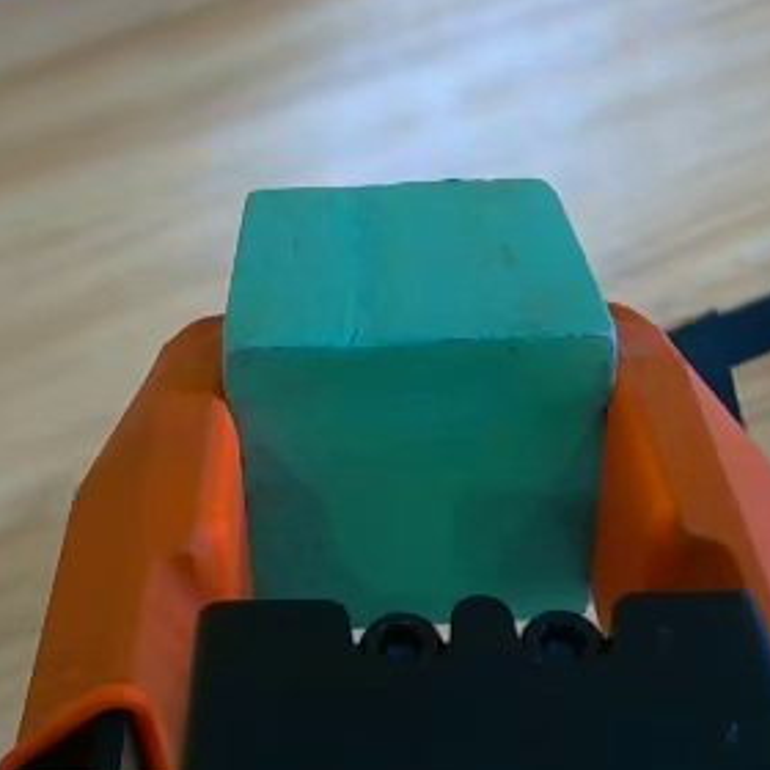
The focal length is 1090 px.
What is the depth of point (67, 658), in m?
0.090
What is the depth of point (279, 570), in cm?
13.2
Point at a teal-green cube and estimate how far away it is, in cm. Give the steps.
Position in the image: (419, 342)
Edges: (233, 411), (609, 392)
Size in the image = sqrt((609 - 233)^2 + (411 - 392)^2) = 376 px
Physical size: about 4.2 cm
Depth = focal length * physical size / size in the image = 1090 * 4.2 / 376 = 12.2 cm
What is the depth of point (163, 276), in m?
0.291
